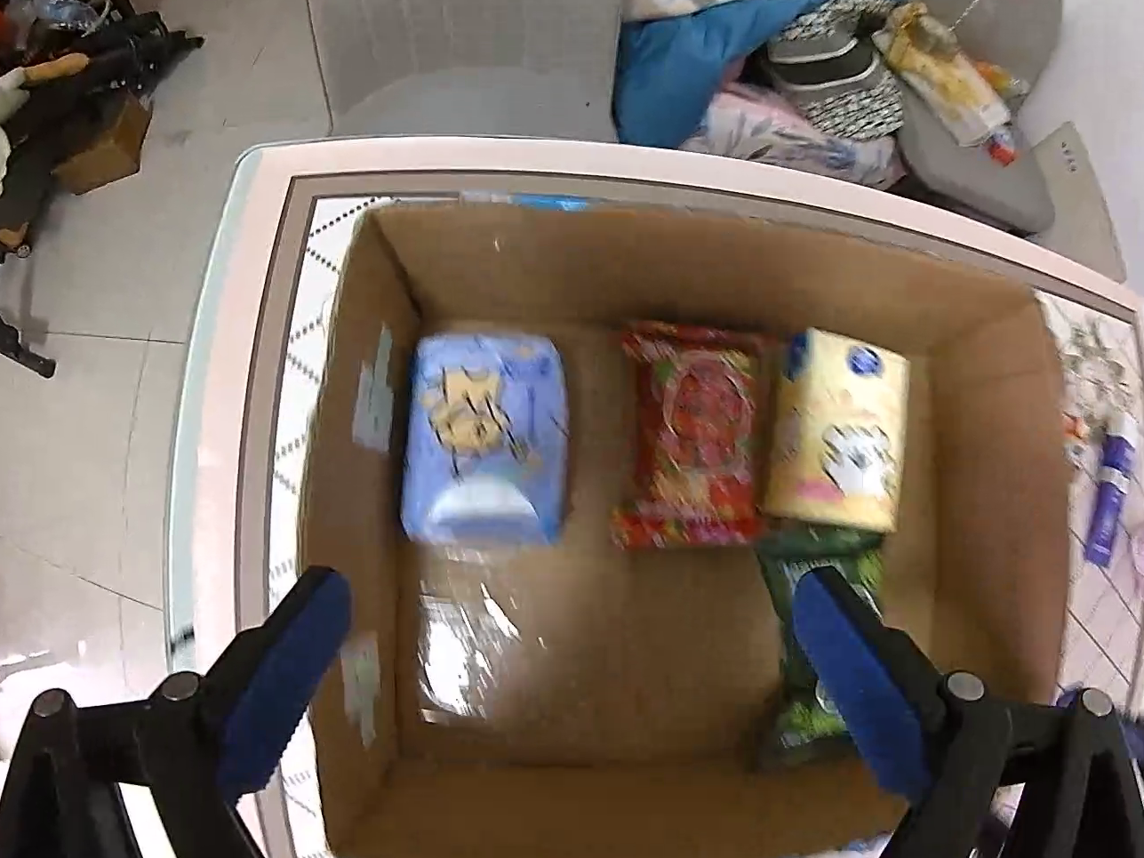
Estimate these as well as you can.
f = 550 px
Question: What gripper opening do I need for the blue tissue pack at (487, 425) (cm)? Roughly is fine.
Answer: 7cm

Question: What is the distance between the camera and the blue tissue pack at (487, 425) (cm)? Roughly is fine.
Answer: 24cm

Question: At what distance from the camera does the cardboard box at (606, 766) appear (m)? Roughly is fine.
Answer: 0.24m

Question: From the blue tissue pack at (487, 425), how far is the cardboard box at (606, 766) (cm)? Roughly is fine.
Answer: 19cm

